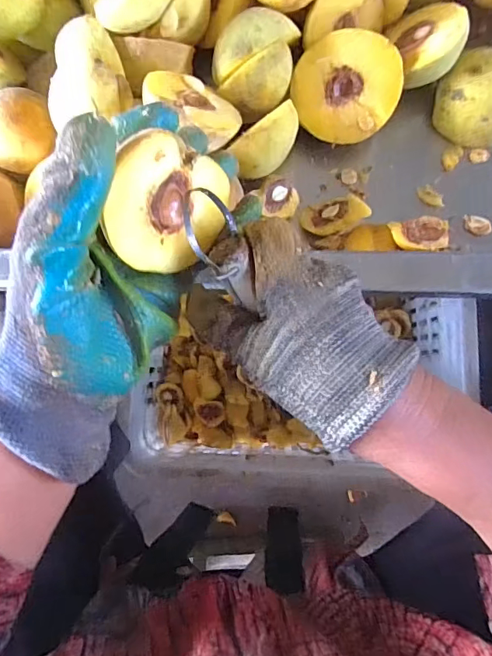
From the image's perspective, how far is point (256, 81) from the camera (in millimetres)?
306

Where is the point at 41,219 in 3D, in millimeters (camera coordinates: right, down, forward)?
(-81, -43, 179)

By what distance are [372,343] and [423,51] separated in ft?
0.747

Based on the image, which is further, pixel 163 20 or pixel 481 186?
pixel 481 186

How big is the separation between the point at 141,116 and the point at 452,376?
0.399 meters

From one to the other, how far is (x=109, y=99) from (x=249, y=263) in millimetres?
164

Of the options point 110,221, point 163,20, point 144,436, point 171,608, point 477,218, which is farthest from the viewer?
point 144,436

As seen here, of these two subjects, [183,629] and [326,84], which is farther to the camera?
[326,84]

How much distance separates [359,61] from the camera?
1.035 feet

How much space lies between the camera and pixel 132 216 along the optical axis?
0.204m

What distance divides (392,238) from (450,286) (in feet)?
0.192

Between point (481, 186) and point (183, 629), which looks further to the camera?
point (481, 186)

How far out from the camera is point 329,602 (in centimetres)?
30.2

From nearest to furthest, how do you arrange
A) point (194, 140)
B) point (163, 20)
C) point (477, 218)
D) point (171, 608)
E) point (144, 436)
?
point (194, 140) → point (171, 608) → point (163, 20) → point (477, 218) → point (144, 436)

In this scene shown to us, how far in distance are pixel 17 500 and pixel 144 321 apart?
3.97 inches

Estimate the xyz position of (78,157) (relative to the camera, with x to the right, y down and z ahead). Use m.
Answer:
(-0.065, -0.066, 0.173)

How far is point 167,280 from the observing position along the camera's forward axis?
0.236 meters

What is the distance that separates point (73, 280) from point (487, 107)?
0.998ft

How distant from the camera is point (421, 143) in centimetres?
35.8

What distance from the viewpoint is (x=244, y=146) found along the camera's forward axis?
0.303 metres

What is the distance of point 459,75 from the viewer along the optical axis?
0.326m

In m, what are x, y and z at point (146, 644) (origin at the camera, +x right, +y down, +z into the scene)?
(-0.054, 0.169, 0.252)

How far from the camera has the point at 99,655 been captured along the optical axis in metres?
0.235
